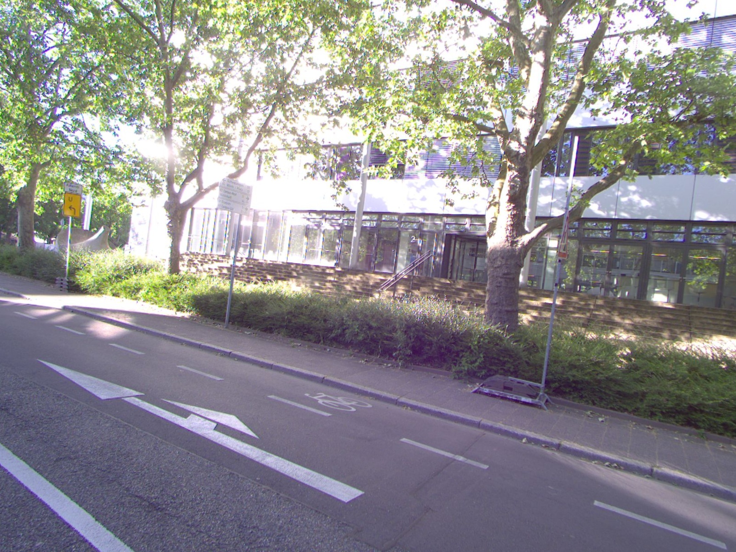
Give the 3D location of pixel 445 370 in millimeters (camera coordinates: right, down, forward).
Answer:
(1447, 1696, 8474)

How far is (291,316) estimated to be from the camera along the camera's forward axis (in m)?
10.7

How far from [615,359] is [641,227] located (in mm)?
17465

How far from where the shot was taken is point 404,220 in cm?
2477

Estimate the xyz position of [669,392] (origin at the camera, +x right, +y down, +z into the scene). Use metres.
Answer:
(4.52, 1.68, 6.81)

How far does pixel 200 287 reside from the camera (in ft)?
42.4

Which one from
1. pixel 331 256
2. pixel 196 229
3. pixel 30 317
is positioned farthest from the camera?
pixel 196 229

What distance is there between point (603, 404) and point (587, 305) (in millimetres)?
8308

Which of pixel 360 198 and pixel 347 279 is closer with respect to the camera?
pixel 347 279

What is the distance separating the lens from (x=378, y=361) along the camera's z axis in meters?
9.12

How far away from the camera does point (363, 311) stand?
9658 millimetres

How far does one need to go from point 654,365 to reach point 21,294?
53.5 feet

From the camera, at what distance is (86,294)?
14.9 m

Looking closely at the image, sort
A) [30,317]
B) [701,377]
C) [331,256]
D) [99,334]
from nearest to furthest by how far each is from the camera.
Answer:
1. [701,377]
2. [99,334]
3. [30,317]
4. [331,256]

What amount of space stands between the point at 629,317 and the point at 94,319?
14.8 metres

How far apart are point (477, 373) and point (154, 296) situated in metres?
9.56

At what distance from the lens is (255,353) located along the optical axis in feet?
28.7

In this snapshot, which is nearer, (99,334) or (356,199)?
(99,334)

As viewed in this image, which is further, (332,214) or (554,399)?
(332,214)

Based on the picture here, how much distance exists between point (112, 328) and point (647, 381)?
1059 centimetres

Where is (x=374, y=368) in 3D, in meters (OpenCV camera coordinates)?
(0.12, 1.69, 8.57)

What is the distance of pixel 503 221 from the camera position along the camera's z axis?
8757 millimetres

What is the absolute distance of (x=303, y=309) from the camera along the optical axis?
10898 mm
